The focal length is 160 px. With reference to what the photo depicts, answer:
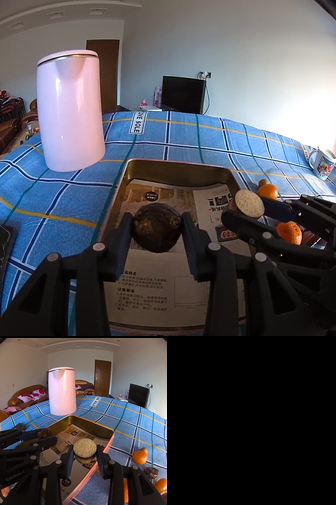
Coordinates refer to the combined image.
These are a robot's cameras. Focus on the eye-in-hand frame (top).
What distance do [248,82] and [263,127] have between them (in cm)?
43.5

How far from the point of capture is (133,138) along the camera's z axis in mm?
368

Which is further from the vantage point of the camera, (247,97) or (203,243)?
(247,97)

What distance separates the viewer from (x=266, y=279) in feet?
0.16

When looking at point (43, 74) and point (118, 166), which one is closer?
point (43, 74)

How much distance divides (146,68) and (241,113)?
6.926ft

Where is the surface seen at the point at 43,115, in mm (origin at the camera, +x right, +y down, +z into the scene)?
(-206, -93, 194)

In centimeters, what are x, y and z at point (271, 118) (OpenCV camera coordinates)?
(90.5, -44.0, 111.7)

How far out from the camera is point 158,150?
347 mm

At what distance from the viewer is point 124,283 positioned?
112 mm

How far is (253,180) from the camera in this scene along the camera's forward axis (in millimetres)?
290

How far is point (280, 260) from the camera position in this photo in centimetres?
6.7

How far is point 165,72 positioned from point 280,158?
7.508ft

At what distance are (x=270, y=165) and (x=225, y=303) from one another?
0.42 meters

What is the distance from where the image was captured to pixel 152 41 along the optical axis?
2.14m

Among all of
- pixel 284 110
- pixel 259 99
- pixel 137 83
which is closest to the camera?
pixel 284 110

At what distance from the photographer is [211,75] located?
4.900 feet
